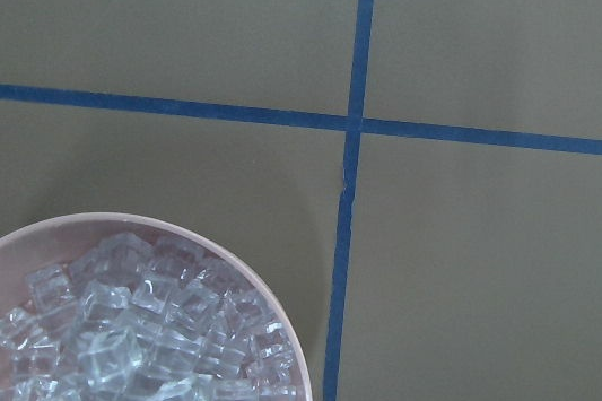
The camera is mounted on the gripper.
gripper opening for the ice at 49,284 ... 2.1 centimetres
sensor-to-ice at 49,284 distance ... 29.8 centimetres
